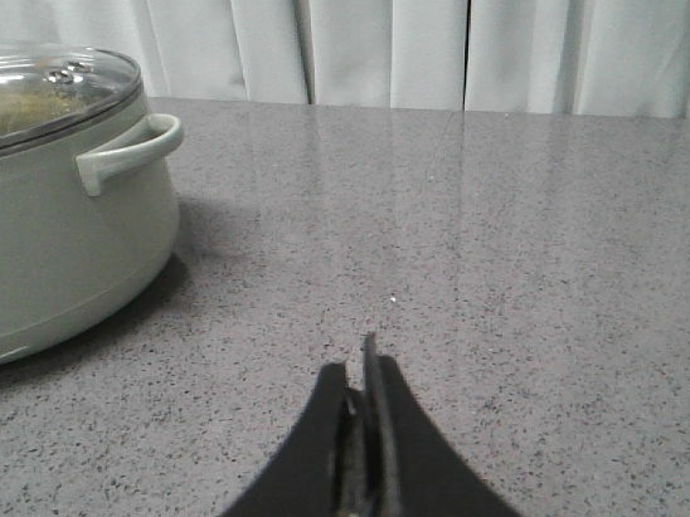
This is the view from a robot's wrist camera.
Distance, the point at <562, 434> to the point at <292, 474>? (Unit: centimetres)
26.9 centimetres

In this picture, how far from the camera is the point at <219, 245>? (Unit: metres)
0.493 metres

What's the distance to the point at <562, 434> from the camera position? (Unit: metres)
0.314 metres

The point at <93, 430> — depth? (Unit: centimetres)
33.2 centimetres

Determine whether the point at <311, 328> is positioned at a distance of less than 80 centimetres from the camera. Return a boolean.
true

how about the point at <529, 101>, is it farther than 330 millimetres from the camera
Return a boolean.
true

